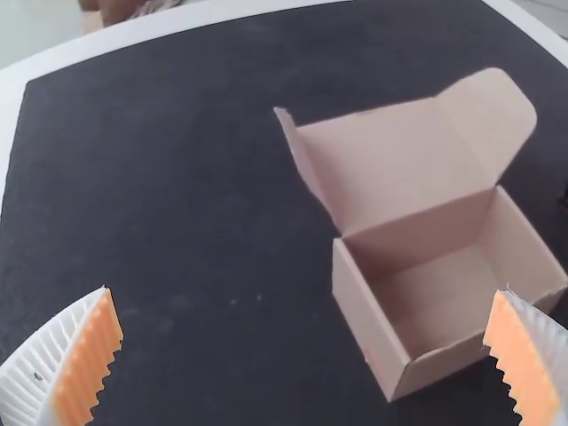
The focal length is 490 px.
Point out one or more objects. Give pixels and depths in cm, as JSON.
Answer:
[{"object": "open cardboard box", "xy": [426, 293], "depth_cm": 46.6}]

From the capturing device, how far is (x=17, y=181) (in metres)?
0.590

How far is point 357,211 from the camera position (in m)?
0.414

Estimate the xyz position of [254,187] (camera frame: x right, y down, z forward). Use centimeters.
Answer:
(-6.0, -4.0, 56.7)

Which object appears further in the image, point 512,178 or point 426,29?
point 426,29

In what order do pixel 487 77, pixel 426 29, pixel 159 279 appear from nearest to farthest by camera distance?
pixel 487 77
pixel 159 279
pixel 426 29

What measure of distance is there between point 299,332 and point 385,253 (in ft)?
0.353

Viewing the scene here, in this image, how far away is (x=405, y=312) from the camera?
0.452 m

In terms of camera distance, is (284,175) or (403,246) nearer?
(403,246)

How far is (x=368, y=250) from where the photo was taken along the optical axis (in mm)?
431

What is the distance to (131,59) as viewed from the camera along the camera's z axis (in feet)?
2.598

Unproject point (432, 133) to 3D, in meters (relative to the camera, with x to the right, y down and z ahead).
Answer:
(0.125, -0.087, 0.466)

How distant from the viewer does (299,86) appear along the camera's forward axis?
70.5 centimetres

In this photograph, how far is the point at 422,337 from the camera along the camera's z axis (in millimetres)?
433

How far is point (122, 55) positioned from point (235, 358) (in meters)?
0.640

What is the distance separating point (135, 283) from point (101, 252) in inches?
2.57

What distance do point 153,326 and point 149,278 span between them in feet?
0.190

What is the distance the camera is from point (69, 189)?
573 millimetres
